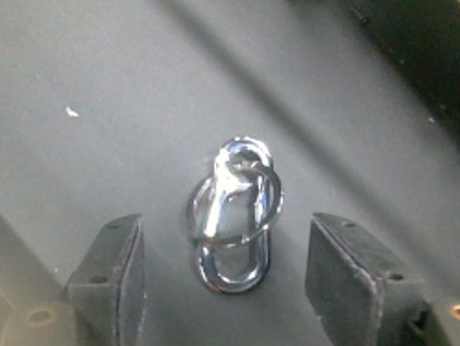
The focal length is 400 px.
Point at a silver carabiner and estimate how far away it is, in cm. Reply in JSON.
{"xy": [244, 174], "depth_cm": 13.3}
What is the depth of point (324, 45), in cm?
13.4
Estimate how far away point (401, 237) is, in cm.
13.4
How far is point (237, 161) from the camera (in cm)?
13.3
